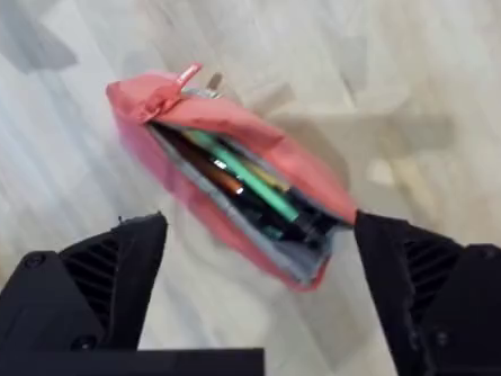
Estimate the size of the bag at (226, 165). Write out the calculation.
True size: about 21.8 cm
Opposite edges: (122, 81), (331, 249)
Size in the image = sqrt((331 - 122)^2 + (249 - 81)^2) = 268 px
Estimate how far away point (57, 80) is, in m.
0.38
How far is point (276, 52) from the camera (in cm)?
36.2
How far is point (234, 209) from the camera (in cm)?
31.3
